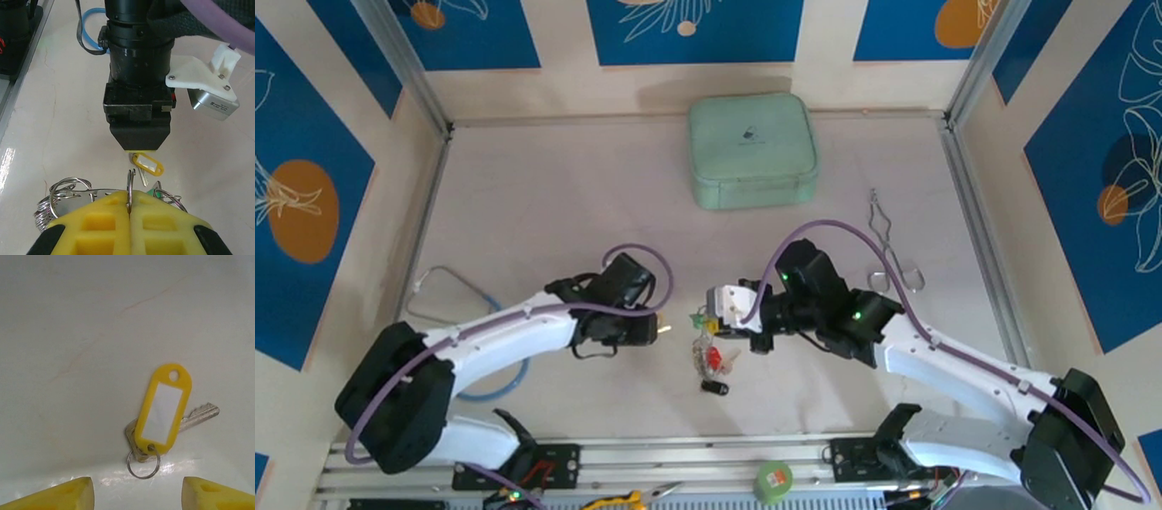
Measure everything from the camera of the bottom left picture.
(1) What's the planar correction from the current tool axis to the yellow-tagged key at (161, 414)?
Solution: Adjust 0.5 inches right and 0.4 inches up.
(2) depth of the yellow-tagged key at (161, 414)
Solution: Roughly 4.9 inches.
